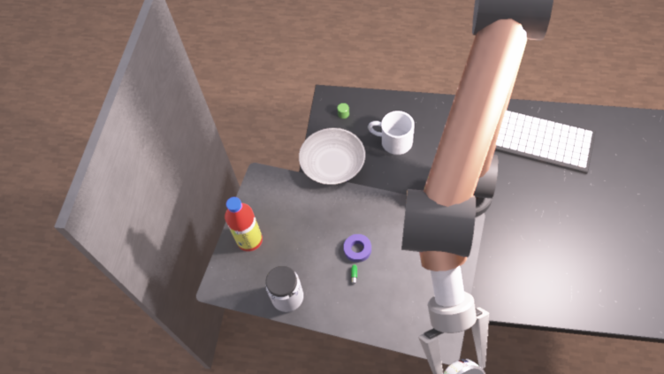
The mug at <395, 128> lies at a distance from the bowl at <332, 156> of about 18 cm.
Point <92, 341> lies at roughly 219 cm from the camera.
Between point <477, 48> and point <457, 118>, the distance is 12 cm.
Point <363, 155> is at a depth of 150 cm.
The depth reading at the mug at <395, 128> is 157 cm.
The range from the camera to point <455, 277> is 101 cm.
